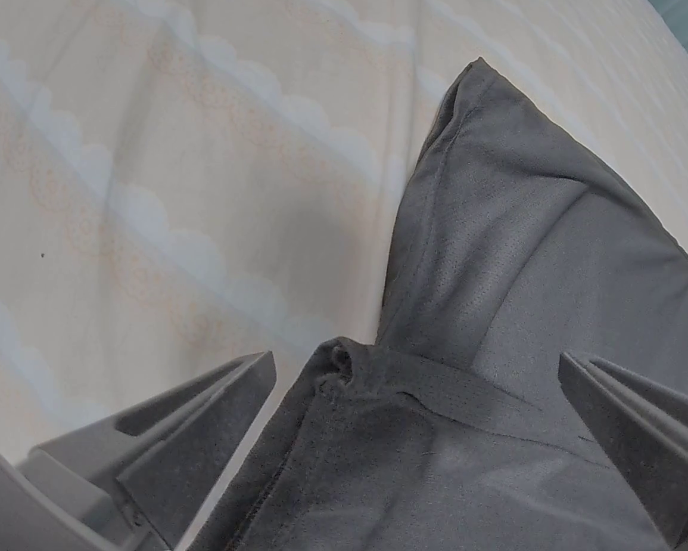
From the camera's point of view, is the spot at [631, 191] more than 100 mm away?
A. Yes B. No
A
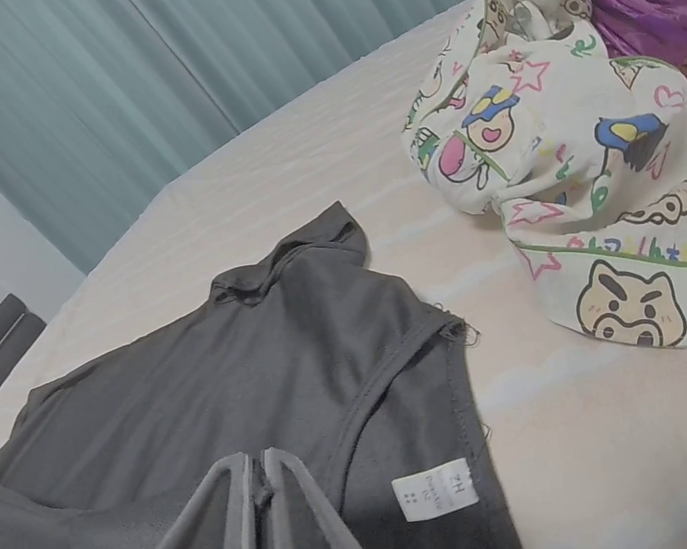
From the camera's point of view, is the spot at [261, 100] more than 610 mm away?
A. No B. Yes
B
